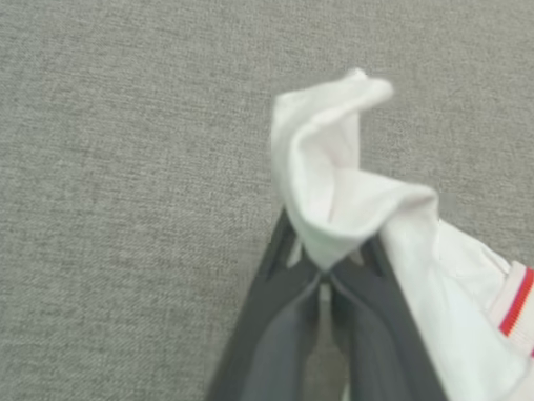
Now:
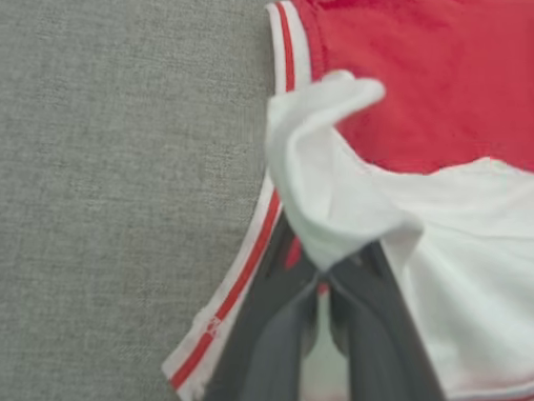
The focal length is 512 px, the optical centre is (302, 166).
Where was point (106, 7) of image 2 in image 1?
[26, 22]
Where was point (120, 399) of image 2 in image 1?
out of view
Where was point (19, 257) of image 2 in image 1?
out of view
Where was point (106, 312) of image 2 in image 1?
out of view
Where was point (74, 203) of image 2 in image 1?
out of view
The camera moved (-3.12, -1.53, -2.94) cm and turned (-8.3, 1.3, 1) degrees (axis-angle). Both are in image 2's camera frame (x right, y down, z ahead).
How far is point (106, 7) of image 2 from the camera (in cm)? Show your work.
In image 1: (26, 22)
Lens distortion: small
Without the rotation = (26, 22) rotated by (8.3, -1.3, -1) degrees = (-8, -59)
Shift in x = -8 - 106 = -114 px
Pixels from centre = -8 - 302 = -310 px
Depth = (focal length * move right - pixels from centre * move ahead) / shift = (512 * (-3.12) - (-310) * (-2.94)) / (-114) = (-1597.44 - 911.4) / (-114) = -2508.84 / (-114) = 22.0 cm
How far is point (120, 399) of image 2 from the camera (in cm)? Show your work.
In image 1: out of view, so can't triangulate
Depth by eye ~ 14.9 cm
